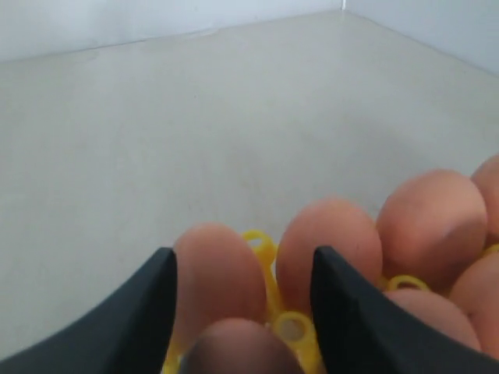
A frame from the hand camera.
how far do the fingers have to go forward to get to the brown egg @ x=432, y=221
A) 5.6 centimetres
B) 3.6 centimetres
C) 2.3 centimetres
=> B)
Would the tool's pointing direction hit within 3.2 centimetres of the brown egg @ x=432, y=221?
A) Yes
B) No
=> B)
